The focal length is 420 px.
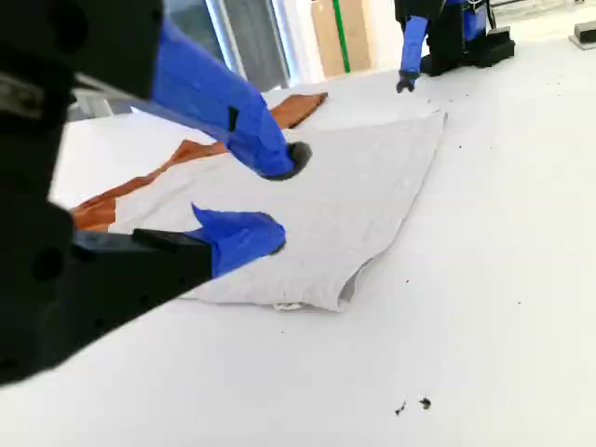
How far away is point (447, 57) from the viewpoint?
575 mm

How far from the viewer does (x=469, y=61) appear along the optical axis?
570 millimetres

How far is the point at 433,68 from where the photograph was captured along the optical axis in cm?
58.2

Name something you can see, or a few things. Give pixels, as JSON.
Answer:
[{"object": "grey cloth", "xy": [372, 177]}]

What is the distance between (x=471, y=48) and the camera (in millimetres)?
569
